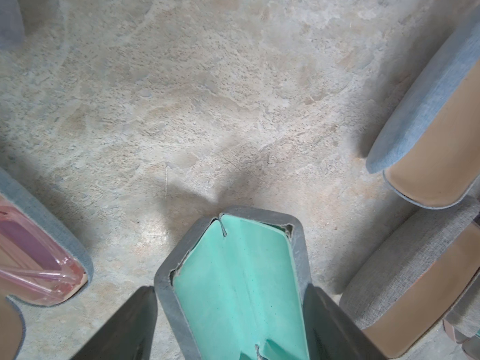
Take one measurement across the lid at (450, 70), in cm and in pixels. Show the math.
Physical span ≈ 2.5 cm
Edges: (432, 57), (462, 79)
Apparent span = √((462 - 432)² + (79 - 57)²) = 37 px
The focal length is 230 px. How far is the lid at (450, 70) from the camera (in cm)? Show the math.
Distance = focal length · physical span / apparent span = 230 · 2.5 / 37 = 15.5 cm
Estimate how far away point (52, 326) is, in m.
0.176
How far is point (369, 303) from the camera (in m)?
0.197
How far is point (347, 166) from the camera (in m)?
0.213
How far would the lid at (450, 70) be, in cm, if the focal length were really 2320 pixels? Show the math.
Distance = focal length · physical span / apparent span = 2320 · 2.5 / 37 = 156.8 cm
